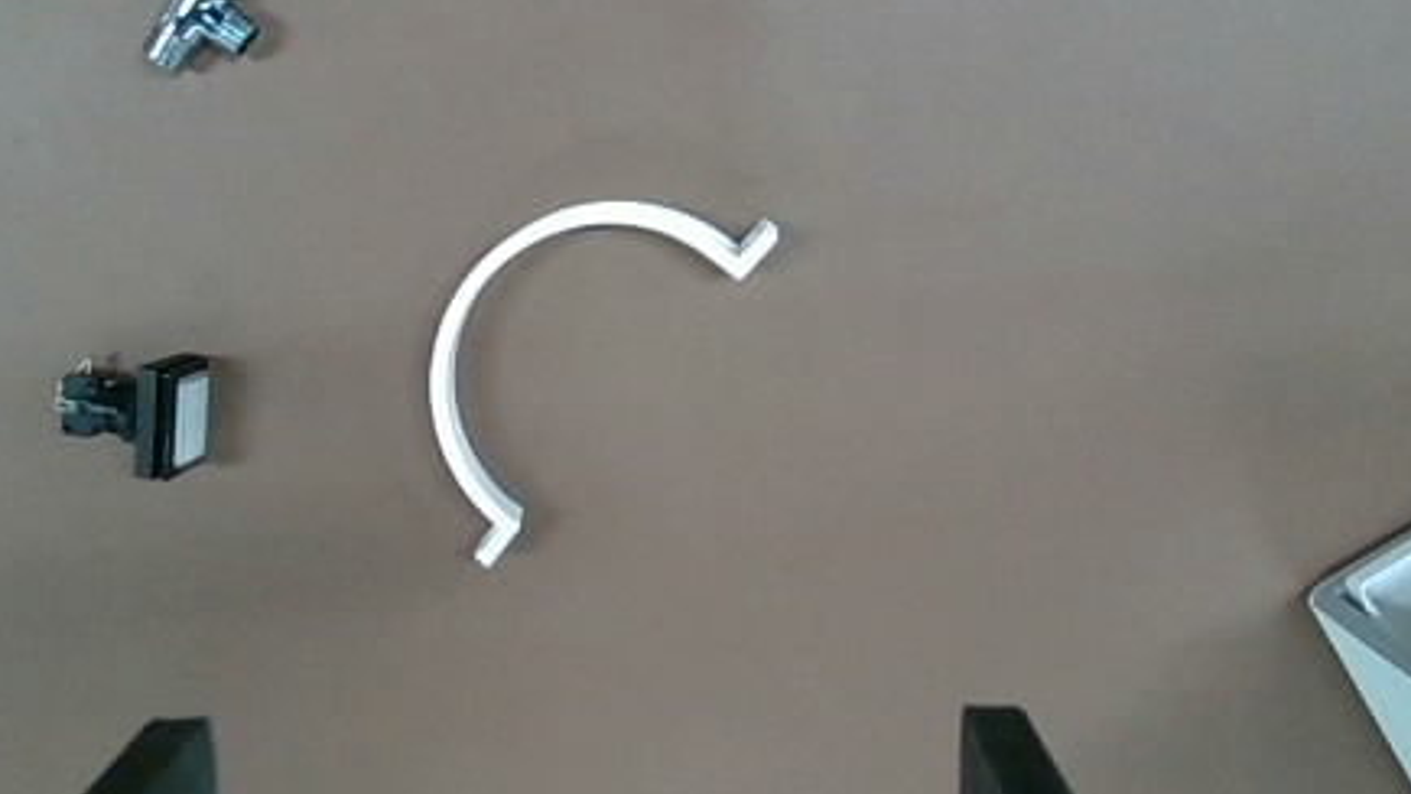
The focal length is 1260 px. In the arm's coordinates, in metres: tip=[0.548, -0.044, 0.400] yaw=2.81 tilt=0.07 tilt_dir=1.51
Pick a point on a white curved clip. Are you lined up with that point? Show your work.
White curved clip: pixel (638, 216)
Where the gripper would land: (634, 264)
Gap right in the image ≈ 0.002 m
Gap up in the image ≈ 0.023 m
Image right, in the arm's axes = (cos(yaw), sin(yaw)) = (cos(2.81), sin(2.81)) = (-0.946, 0.326)
Image up, in the arm's axes = (-sin(yaw), cos(yaw)) = (-0.326, -0.946)
Move = gap right × image right + gap up × image up = 0.002 × (-0.946, 0.326) + 0.023 × (-0.326, -0.946) = (-0.009, -0.021) m
Target = tip + move = (0.548, -0.044) + (-0.009, -0.021) = (0.539, -0.065) m
Distance to move = √((-0.009)² + (-0.021)²) = 0.023 m
Lined up (within 0.02 m)? 0.023 ≥ 0.02, so no
